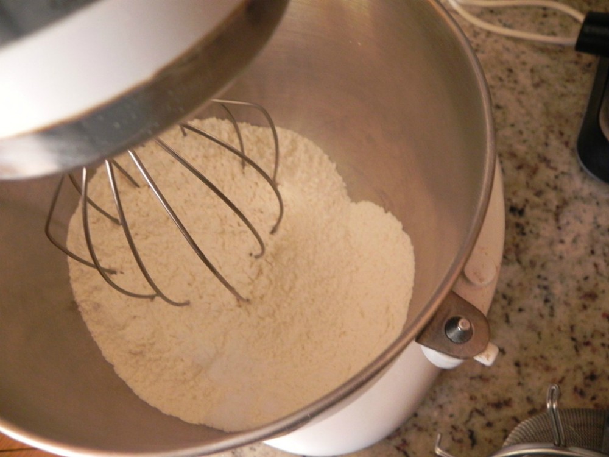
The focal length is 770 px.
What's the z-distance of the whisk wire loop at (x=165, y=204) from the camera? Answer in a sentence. From the viewpoint of this photo, the whisk wire loop at (x=165, y=204) is 12.7 inches away.
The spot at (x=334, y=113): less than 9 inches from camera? no
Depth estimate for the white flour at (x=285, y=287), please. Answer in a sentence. The distance between the lens and the white flour at (x=285, y=287) is 15.8 inches.
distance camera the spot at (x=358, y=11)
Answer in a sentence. The estimated depth of the spot at (x=358, y=11) from the camera is 14.6 inches.
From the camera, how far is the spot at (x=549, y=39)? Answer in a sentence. Along the camera's viewing axis, the spot at (x=549, y=39) is 16.4 inches out.
